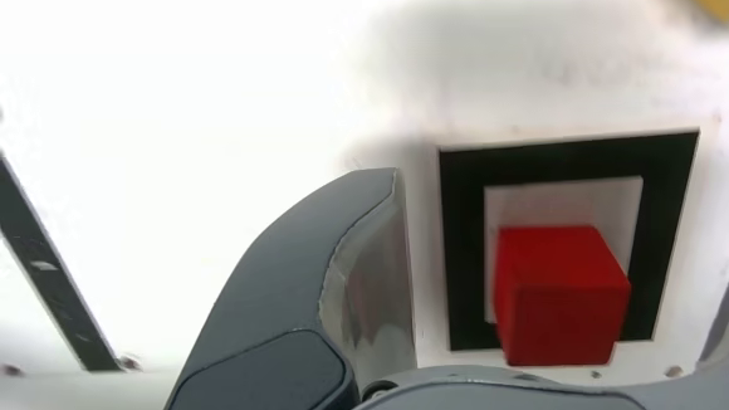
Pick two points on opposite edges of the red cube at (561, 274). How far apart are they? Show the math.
Real size ≈ 5.5 cm
Endpoints: (561, 225), (561, 365)
Apparent size = 365 - 225 = 140 px
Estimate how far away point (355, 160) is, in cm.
19.0
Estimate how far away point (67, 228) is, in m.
0.208
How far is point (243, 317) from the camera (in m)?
0.079
